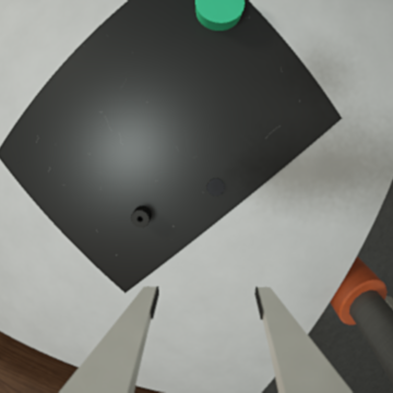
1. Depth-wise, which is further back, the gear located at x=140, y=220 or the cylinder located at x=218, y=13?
The gear.
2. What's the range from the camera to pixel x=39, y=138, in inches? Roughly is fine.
~12 inches.
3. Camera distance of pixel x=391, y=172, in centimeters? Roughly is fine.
~31 centimeters.
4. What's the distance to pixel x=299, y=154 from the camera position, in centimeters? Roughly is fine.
~30 centimeters.
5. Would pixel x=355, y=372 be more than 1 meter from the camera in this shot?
Yes.
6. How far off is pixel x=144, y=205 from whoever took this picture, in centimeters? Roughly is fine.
~32 centimeters.
